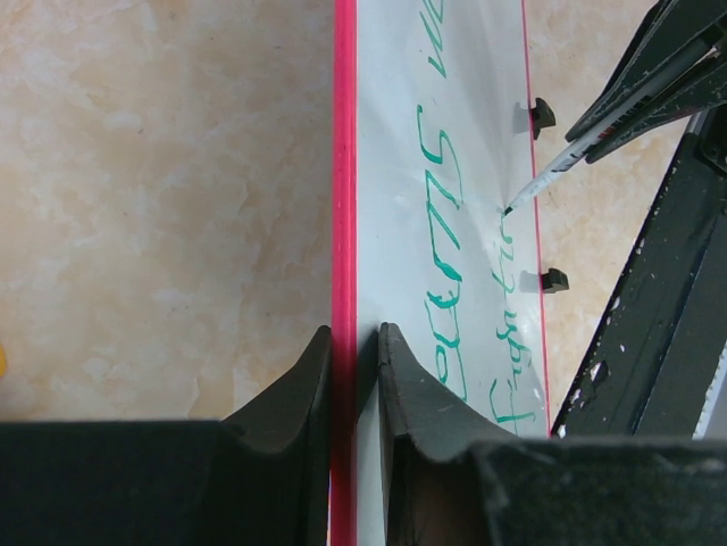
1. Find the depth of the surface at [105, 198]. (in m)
0.344 meters
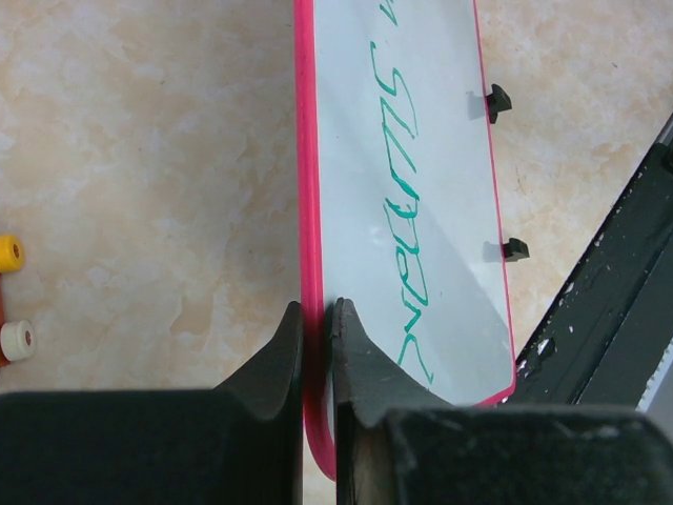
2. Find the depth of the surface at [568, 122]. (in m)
0.480 meters
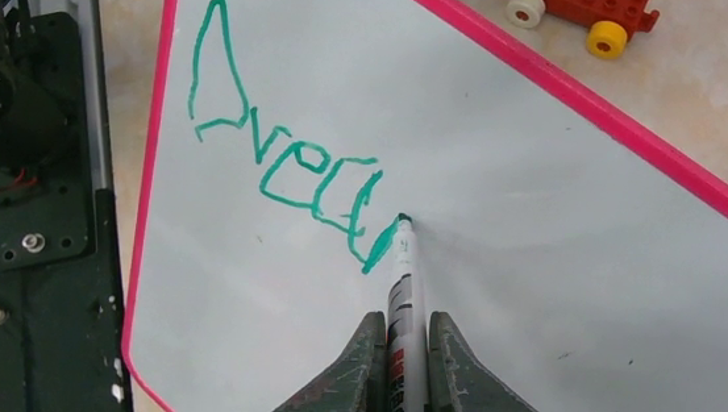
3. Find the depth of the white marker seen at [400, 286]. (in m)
0.151 meters
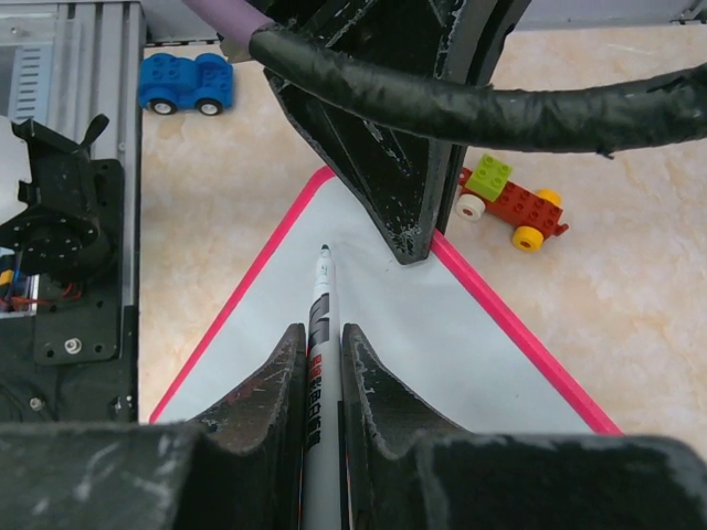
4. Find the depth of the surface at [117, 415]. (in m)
0.397 meters
